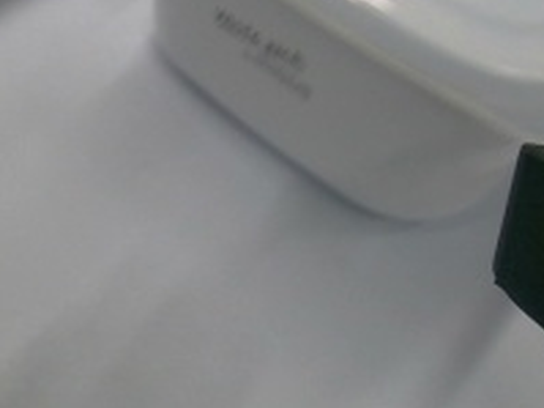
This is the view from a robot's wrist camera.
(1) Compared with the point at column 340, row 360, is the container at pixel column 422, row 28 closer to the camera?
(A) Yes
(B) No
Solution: (A)
